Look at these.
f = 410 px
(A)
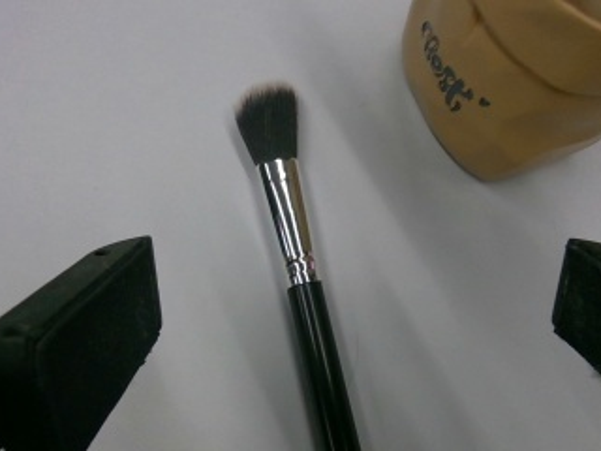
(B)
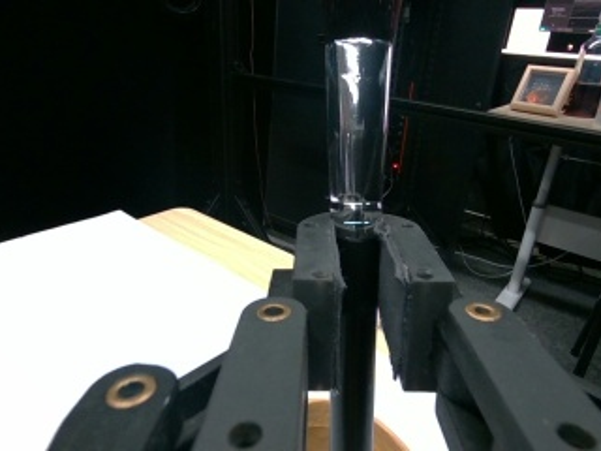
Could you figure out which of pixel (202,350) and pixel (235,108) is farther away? pixel (235,108)
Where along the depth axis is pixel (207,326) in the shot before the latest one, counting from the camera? roughly 13.9 cm
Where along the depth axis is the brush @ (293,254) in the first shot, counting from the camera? roughly 13.7 cm
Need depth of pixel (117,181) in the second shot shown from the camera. roughly 126.3 cm
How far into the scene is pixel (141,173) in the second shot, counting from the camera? roughly 132.2 cm
